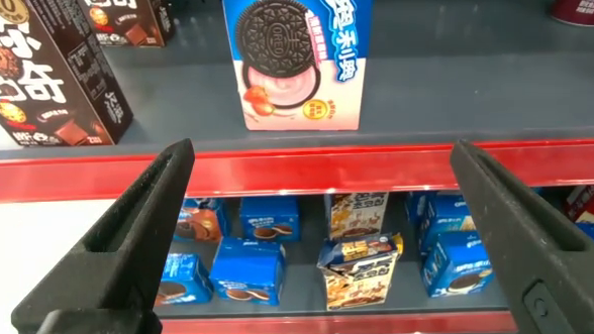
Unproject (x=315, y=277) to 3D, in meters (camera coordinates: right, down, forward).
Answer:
(0.034, 0.201, 0.595)

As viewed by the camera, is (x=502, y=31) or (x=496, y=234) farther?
(x=502, y=31)

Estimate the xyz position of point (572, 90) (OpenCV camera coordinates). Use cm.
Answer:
(25.1, -7.0, 29.9)

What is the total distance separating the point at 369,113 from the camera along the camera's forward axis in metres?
0.285

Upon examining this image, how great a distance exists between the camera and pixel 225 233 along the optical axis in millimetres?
642

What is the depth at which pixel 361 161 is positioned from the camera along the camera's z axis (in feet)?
0.867

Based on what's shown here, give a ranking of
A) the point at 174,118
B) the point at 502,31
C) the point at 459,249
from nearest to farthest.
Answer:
1. the point at 174,118
2. the point at 502,31
3. the point at 459,249

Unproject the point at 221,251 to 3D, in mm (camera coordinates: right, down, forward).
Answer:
(-125, 141, 545)

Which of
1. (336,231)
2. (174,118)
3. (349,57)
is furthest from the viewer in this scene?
(336,231)

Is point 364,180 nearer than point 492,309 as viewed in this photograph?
Yes

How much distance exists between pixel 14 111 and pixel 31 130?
1.9 cm

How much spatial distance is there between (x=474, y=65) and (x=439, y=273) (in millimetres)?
335

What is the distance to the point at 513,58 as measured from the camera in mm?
340

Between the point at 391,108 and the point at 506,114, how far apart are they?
9.6 cm

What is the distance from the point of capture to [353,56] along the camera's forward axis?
8.90 inches

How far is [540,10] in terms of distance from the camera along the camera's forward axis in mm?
419

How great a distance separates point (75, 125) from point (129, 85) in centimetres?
9.3

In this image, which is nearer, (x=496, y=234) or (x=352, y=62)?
(x=496, y=234)

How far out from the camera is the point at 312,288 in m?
0.584

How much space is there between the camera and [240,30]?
8.46 inches

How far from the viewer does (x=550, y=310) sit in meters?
0.075

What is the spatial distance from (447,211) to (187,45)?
456 millimetres

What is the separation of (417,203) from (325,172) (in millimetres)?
417
